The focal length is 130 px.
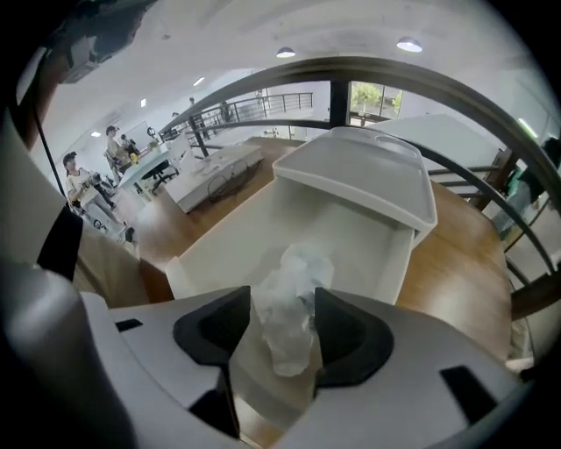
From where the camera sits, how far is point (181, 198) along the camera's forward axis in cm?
25.0

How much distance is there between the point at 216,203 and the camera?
295 millimetres

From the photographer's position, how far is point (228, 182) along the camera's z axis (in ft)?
1.10

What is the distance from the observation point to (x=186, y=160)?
2.280 ft

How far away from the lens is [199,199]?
0.28 meters

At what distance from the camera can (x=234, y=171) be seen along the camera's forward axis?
319 mm

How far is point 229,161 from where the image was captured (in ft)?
1.02

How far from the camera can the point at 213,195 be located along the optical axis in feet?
1.00

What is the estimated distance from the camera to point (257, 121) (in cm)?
59.2
